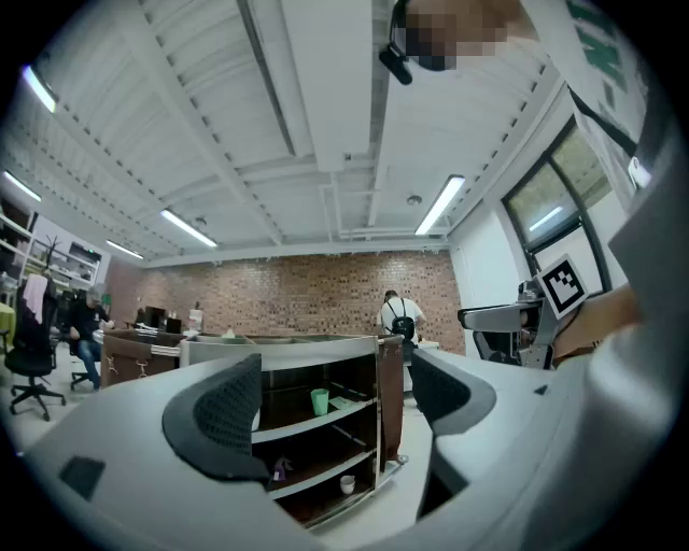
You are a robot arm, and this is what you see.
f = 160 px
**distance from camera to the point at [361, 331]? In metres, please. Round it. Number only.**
2.70

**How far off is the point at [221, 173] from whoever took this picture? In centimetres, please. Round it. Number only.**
143

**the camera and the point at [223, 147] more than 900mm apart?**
yes

